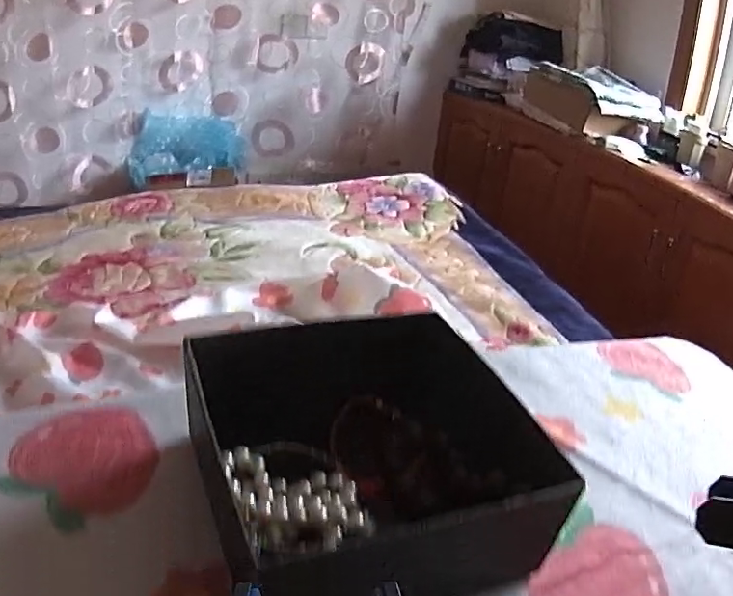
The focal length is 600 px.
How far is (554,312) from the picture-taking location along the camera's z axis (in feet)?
3.604

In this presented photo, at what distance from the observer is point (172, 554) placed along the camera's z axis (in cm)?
21.2

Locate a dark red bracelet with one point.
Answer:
[388, 440]

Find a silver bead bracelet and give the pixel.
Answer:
[301,507]

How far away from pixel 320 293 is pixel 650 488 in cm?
70.7

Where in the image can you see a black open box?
(397,570)

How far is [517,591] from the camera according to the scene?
0.716ft

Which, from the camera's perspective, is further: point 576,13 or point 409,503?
point 576,13

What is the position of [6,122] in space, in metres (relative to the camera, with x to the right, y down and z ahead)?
(-1.121, -0.645, 1.623)

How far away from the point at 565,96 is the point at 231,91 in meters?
1.084

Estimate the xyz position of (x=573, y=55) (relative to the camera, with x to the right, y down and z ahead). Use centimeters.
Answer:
(75.0, -92.8, 196.9)

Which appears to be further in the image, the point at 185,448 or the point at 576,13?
the point at 576,13

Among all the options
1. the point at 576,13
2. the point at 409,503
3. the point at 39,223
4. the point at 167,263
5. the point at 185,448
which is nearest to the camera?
the point at 409,503

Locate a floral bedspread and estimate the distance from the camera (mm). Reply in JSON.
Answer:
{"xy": [147, 261], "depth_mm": 1074}

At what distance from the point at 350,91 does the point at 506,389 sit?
78.65 inches

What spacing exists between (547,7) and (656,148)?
0.802 metres

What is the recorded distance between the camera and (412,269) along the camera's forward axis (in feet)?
3.813

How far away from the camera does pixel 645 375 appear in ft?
1.302

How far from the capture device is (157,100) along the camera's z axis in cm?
185.8

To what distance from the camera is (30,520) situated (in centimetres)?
21.4

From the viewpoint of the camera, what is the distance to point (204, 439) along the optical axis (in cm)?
22.0
